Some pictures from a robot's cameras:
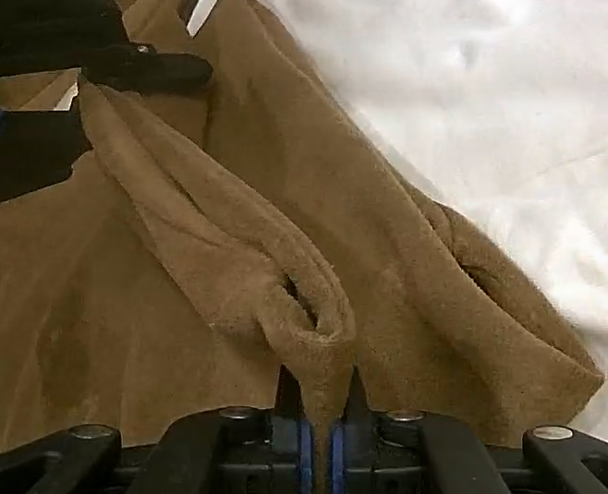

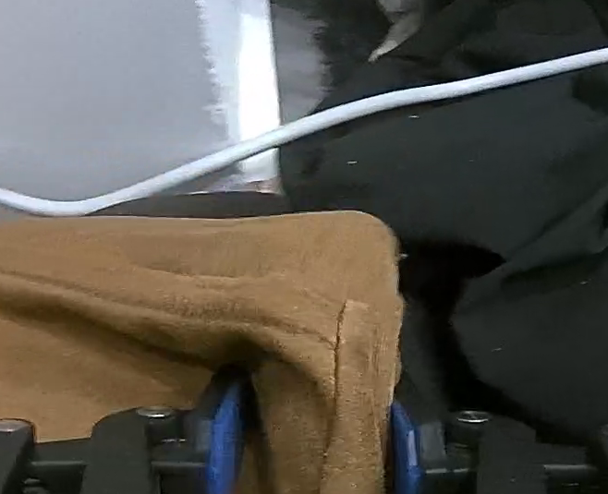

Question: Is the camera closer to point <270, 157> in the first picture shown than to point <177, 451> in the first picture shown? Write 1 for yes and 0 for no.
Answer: 0

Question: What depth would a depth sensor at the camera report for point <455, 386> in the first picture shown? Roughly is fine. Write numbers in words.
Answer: Six inches.

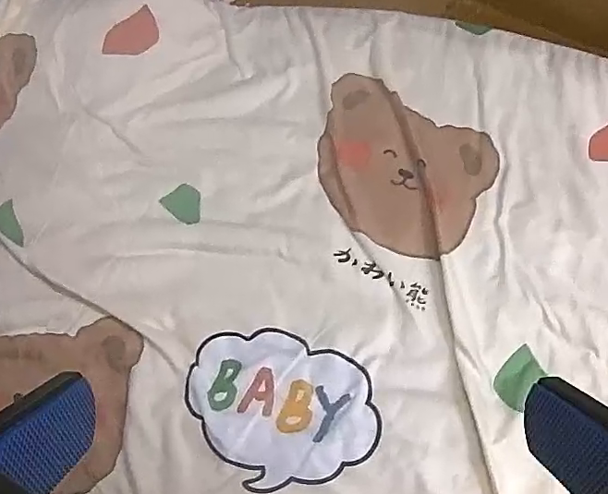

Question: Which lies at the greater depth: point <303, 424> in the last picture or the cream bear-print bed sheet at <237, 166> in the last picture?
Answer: The cream bear-print bed sheet at <237, 166> in the last picture.

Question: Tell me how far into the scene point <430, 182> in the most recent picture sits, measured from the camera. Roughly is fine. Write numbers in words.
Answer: Twenty-six inches.

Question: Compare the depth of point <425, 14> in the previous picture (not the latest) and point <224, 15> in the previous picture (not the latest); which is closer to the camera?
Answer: Point <224, 15> in the previous picture (not the latest).

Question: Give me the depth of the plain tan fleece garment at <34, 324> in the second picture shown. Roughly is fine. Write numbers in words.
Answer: Six inches.

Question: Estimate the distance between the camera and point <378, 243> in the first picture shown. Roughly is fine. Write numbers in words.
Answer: Eight inches.

